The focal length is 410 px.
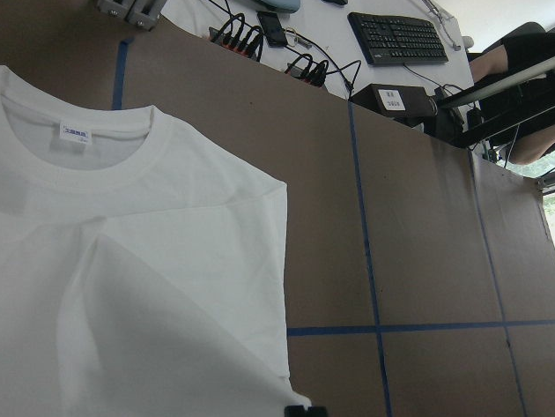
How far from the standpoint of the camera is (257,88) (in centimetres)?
61.0

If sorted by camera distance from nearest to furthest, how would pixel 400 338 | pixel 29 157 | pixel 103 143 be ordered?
pixel 29 157 → pixel 103 143 → pixel 400 338

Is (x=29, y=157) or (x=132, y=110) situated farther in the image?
(x=132, y=110)

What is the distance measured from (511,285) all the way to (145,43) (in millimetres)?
883

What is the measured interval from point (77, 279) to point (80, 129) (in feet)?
0.563

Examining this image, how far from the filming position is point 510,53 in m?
1.604

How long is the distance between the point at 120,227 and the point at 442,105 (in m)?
0.786

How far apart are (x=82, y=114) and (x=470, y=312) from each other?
734mm

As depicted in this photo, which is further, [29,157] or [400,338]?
[400,338]

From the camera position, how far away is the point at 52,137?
0.408m

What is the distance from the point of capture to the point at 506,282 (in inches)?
35.55

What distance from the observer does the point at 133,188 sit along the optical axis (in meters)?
0.445

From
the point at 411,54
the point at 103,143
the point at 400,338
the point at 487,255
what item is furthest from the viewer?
the point at 411,54

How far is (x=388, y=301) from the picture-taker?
646 millimetres

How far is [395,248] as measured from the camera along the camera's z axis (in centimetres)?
69.7

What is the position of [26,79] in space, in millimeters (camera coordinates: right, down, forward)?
(-252, -130, 411)

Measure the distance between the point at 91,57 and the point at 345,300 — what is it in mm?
449

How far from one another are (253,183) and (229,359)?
1.082 feet

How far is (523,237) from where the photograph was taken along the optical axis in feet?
3.399

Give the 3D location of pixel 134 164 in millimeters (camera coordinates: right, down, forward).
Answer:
(-158, -49, 453)

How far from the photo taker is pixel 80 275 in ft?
1.112

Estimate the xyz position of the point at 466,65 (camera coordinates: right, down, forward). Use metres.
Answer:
(0.646, -0.488, 1.402)

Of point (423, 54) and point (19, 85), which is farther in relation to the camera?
point (423, 54)
